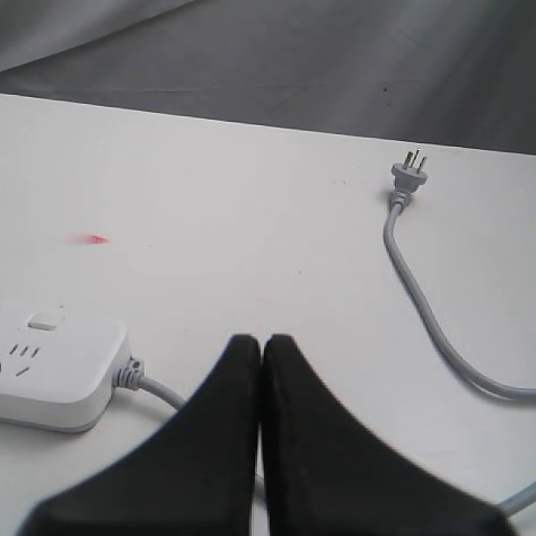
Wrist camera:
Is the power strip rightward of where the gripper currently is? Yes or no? no
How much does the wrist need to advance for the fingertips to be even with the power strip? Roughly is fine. ~0.16m
